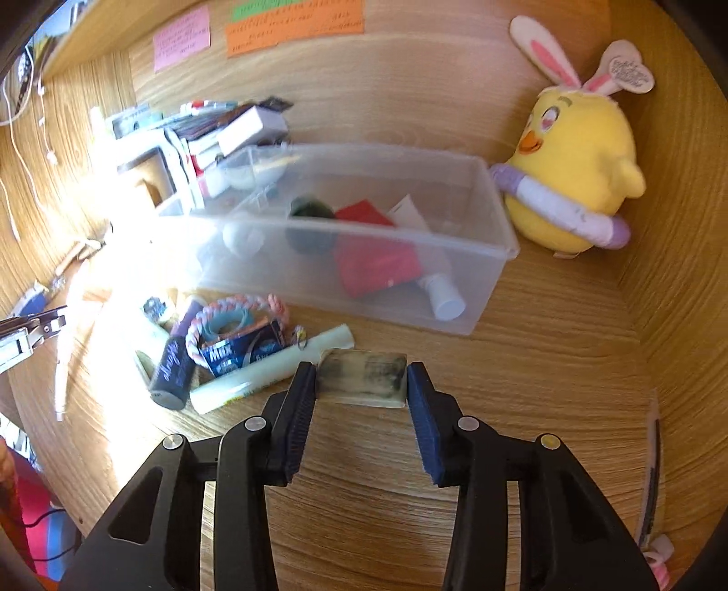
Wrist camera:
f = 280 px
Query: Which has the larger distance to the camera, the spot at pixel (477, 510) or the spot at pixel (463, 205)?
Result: the spot at pixel (463, 205)
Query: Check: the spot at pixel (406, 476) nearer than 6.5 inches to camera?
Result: yes
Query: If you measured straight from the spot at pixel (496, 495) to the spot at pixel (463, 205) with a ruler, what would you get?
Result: about 10.6 inches
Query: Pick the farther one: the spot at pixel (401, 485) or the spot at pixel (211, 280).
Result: the spot at pixel (211, 280)
